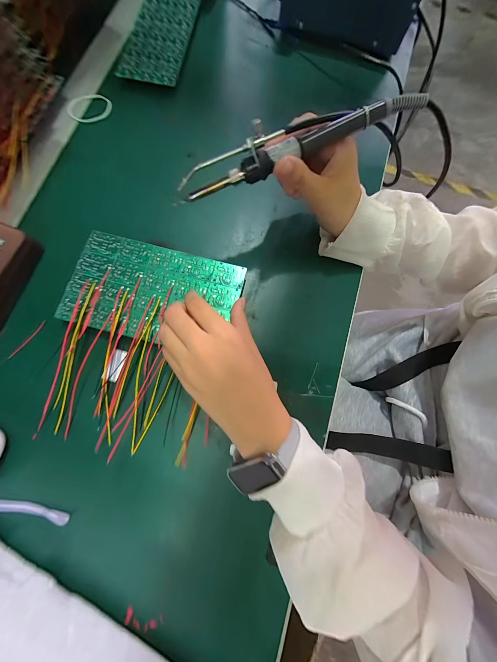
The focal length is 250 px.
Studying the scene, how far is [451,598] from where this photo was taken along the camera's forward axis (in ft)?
0.553

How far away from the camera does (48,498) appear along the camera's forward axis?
0.227m

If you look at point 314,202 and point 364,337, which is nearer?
point 314,202

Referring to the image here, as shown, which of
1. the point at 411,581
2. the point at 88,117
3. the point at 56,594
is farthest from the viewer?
the point at 88,117

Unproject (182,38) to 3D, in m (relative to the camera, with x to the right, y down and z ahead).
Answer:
(-0.091, -0.401, 0.338)

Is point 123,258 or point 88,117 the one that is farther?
point 88,117

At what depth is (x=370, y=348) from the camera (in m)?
0.362

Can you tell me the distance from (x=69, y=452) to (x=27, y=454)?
0.039 m

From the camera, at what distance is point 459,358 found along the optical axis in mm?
258

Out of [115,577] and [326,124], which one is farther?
[115,577]

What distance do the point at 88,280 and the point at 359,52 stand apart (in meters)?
0.450

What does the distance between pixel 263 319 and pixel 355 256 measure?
0.123 metres

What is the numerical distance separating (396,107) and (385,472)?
0.369 metres

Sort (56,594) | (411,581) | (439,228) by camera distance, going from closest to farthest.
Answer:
(411,581)
(56,594)
(439,228)

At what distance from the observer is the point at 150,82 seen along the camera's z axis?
1.046 feet

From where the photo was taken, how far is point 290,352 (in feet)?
0.875

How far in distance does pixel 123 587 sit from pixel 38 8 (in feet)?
2.046

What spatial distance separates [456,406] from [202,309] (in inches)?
10.98

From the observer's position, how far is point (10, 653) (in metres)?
0.152

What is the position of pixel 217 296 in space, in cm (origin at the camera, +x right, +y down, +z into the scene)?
(-3.3, -3.6, 26.1)

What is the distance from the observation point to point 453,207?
1.088 m

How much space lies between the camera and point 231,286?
0.864ft

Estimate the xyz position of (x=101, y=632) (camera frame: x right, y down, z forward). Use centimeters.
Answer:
(-11.2, 23.1, 18.8)
